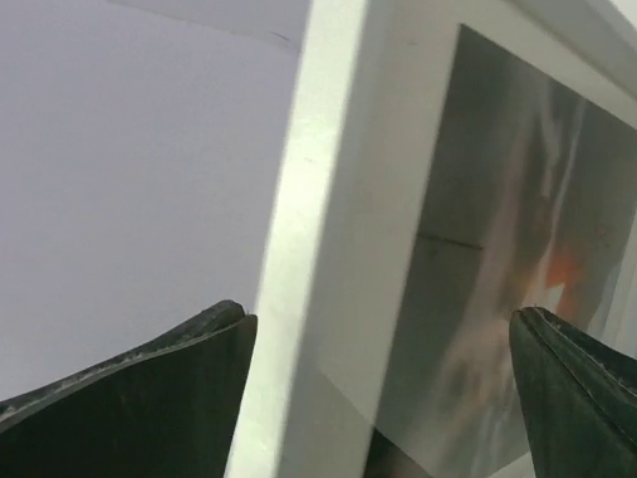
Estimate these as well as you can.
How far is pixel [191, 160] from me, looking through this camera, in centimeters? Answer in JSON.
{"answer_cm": 88.3}

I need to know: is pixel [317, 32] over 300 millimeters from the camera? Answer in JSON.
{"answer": false}

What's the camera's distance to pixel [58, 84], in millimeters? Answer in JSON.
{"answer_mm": 809}

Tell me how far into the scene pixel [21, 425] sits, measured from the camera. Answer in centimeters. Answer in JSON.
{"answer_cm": 6.6}

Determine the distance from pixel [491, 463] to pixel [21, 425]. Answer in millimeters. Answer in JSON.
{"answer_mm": 345}

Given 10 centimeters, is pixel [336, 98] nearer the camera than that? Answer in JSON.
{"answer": false}

